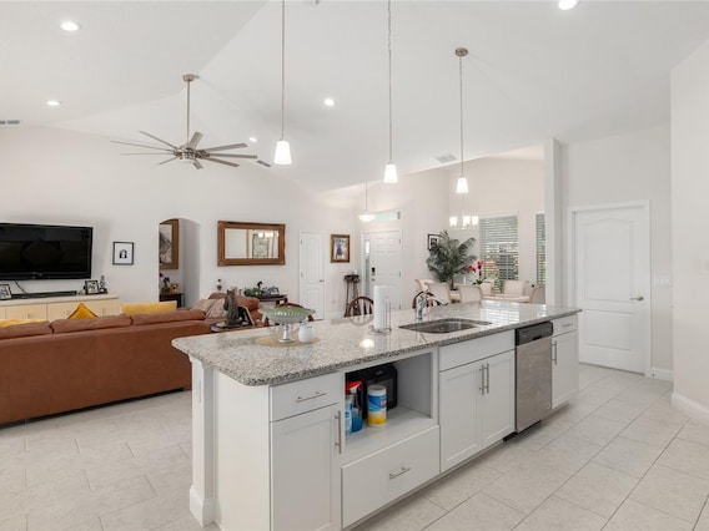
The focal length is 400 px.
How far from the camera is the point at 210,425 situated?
6.74 ft

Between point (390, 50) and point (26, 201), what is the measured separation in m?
5.79

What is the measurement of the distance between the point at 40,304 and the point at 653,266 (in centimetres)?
808

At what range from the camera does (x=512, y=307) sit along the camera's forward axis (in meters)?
3.93

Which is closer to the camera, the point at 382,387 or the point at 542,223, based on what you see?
the point at 382,387

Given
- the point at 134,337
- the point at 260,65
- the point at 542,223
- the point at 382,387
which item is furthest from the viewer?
the point at 542,223

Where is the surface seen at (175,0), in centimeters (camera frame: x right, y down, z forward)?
(-140, -206, 306)

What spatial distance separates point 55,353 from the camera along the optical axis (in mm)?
3375

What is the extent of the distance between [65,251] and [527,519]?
22.6 ft

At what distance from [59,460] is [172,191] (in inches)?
211

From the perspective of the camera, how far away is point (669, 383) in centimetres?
441

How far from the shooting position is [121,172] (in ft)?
21.9

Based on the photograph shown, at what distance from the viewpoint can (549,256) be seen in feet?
17.1

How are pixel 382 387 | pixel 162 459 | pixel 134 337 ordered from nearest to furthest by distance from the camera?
pixel 382 387, pixel 162 459, pixel 134 337

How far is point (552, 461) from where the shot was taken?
2705 millimetres

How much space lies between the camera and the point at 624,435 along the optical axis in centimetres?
311

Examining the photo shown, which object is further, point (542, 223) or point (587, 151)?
point (542, 223)

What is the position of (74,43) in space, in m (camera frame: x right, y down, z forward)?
(-2.37, -1.88, 3.31)

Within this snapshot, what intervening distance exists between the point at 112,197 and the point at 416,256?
237 inches

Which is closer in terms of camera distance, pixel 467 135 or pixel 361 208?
pixel 467 135

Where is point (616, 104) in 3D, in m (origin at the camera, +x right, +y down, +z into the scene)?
(2.76, -1.70, 4.21)

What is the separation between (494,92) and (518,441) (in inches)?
138

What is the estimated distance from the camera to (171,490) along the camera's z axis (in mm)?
2376
